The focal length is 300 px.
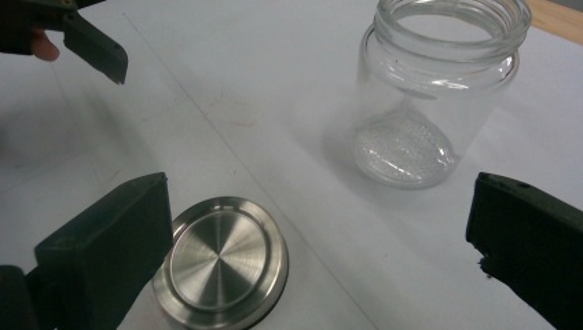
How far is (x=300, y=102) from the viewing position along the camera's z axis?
0.248 metres

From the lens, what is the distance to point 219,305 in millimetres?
144

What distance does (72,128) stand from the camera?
0.823 feet

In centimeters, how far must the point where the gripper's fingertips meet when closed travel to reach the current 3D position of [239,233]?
7.1

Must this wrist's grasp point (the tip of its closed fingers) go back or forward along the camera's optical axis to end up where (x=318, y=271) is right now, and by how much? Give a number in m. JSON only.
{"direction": "forward", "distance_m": 0.055}

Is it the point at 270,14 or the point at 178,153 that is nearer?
the point at 178,153

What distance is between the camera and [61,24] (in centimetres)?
17.6

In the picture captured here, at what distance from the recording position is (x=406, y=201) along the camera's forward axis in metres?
0.188

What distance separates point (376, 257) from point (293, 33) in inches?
9.36

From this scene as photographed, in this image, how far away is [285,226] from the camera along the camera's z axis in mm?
185

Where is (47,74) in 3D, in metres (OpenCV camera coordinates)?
(-0.243, -0.091, 0.296)

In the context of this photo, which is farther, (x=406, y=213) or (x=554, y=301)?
(x=406, y=213)

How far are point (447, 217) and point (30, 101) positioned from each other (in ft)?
1.185

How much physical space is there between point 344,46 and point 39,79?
302mm

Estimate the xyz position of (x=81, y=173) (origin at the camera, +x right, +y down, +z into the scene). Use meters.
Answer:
(-0.157, 0.006, 0.223)

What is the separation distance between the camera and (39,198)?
0.213m

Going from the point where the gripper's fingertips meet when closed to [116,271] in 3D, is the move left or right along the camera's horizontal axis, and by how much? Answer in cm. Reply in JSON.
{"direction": "left", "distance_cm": 4.6}

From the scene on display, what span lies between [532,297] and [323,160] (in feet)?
0.492

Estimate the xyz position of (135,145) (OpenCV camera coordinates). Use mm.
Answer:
(-122, -16, 235)

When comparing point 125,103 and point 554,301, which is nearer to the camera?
point 554,301

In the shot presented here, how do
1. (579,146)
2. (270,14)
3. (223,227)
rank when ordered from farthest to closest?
(270,14) > (579,146) > (223,227)

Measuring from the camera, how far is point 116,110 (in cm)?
25.9

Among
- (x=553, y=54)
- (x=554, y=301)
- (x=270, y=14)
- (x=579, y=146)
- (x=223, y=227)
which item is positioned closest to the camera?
(x=554, y=301)

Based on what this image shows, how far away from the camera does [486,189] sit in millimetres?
80

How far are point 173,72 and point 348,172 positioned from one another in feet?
0.641

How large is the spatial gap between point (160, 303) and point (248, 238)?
5.4 centimetres

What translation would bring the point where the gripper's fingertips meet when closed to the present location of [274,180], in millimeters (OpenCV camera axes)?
(-20, 2, 93)
